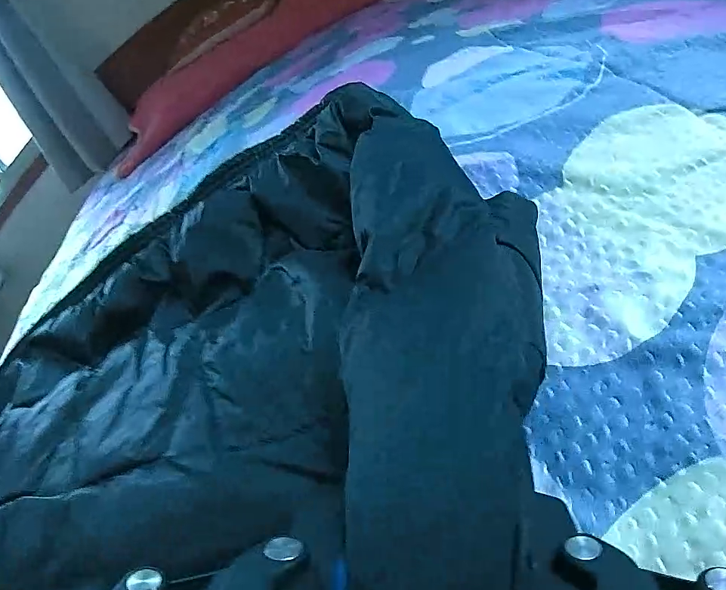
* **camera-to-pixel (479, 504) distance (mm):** 83
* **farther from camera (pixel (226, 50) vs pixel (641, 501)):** pixel (226, 50)
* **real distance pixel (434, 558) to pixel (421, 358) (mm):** 50
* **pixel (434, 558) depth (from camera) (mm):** 77
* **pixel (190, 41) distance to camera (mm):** 1175
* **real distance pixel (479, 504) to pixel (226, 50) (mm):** 1336
